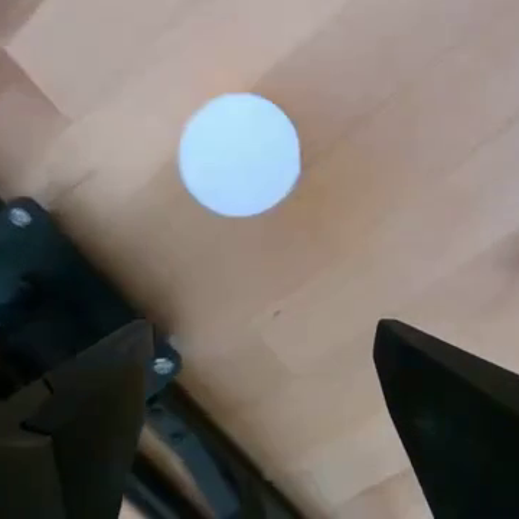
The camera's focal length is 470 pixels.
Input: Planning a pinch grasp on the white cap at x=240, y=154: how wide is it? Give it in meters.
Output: 0.044
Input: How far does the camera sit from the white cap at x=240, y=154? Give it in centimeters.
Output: 16.7
